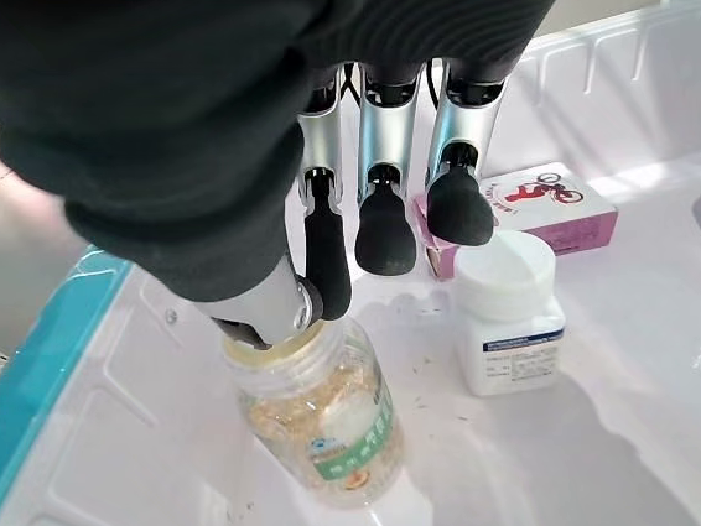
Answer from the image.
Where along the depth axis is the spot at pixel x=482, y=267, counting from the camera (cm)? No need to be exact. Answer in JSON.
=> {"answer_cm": 15}
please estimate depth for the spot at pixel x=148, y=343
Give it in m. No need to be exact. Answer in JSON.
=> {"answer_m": 0.13}
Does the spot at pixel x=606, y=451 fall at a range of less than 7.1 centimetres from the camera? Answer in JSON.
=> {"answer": false}
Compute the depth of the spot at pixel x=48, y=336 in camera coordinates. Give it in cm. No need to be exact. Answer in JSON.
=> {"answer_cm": 11}
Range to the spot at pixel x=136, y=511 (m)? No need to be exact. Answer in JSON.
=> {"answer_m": 0.11}
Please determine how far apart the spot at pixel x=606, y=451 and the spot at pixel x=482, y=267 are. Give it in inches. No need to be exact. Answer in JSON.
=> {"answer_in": 3}
